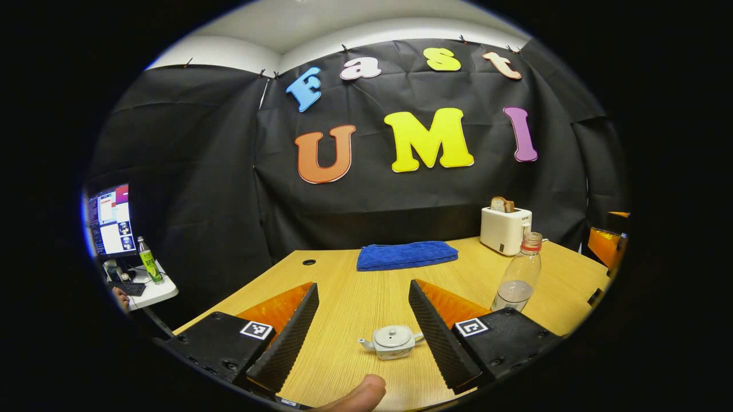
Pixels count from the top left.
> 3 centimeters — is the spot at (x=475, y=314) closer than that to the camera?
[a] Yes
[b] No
[b] No
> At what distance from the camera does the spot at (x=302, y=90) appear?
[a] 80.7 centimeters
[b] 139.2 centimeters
[a] 80.7 centimeters
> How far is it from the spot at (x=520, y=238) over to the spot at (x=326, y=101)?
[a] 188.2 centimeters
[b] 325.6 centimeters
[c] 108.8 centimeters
[c] 108.8 centimeters
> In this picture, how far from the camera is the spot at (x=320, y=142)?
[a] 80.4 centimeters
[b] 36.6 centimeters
[a] 80.4 centimeters
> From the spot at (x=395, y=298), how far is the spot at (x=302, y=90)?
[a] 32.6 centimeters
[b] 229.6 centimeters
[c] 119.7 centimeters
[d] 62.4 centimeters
[c] 119.7 centimeters
